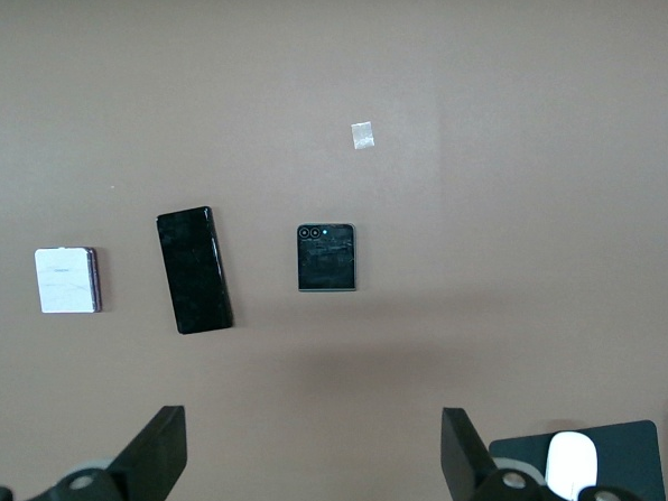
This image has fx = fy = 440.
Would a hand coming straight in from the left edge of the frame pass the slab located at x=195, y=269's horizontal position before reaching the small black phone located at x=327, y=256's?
yes
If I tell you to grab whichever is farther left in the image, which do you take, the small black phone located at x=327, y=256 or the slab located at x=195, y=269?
the slab
